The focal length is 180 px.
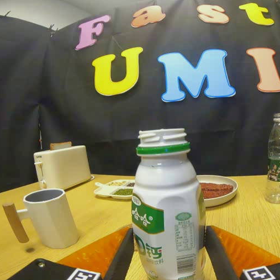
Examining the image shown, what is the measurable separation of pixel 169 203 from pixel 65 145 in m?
0.79

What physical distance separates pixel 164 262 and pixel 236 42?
103.1cm

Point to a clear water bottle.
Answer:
(279, 159)

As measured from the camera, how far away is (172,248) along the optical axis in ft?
0.34

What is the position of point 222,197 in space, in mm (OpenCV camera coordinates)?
(181, 144, 355)

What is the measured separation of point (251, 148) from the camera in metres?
0.73

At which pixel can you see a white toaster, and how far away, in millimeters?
(62, 166), 676 millimeters

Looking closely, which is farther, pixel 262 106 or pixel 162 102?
pixel 162 102

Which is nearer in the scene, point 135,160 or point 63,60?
point 135,160

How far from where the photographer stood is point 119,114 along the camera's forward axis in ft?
3.27

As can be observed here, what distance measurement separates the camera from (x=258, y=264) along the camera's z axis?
0.06 metres

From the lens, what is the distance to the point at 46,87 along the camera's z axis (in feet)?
4.12

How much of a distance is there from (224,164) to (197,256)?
766mm

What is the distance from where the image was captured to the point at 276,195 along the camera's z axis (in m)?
0.30

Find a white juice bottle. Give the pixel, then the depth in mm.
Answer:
[168,217], 104 mm

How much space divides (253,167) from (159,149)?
0.82m

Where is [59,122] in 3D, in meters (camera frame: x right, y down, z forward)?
(-0.576, -0.149, 1.200)

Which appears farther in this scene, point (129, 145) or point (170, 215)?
point (129, 145)

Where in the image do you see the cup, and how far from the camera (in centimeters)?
[52, 218], 23.8 centimeters

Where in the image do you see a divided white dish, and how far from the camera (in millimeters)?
(112, 188), 565 millimeters

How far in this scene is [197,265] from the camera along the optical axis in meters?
0.11

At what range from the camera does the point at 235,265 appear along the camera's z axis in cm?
6.7
